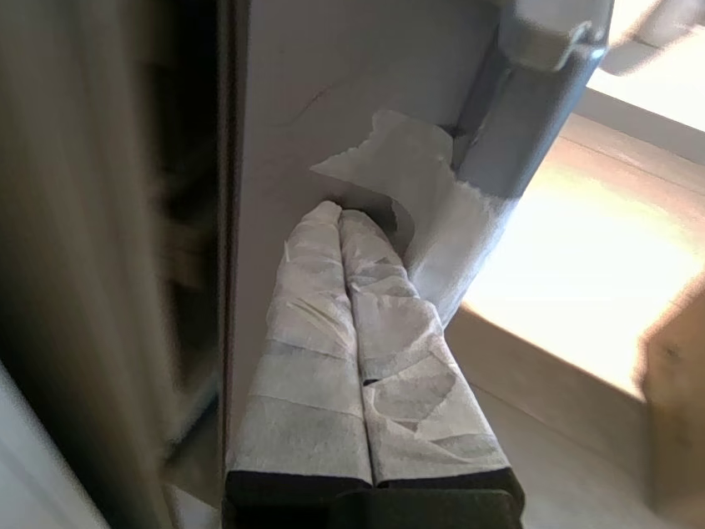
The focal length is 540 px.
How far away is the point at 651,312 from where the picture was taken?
153.1 cm

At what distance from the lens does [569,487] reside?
1.207 m

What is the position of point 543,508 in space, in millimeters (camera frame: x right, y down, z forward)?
(389, 503, 1171)

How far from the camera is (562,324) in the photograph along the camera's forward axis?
4.823 feet

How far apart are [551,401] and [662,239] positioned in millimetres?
679

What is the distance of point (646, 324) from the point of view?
1.506m

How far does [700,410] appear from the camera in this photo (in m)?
1.120

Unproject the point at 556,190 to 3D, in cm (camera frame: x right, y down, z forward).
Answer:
(62.7, -23.1, 176.9)

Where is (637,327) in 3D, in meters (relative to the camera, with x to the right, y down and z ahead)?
(0.730, 0.163, 1.494)

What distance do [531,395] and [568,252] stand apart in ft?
1.608

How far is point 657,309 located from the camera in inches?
60.66

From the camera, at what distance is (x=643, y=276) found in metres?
1.600

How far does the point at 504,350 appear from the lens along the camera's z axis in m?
1.398

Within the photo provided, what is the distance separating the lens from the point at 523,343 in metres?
1.417
